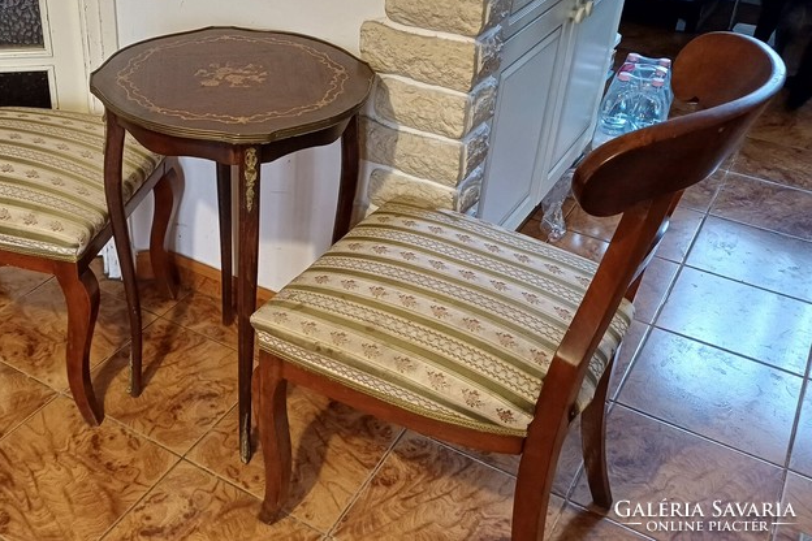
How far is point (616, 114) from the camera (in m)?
2.855
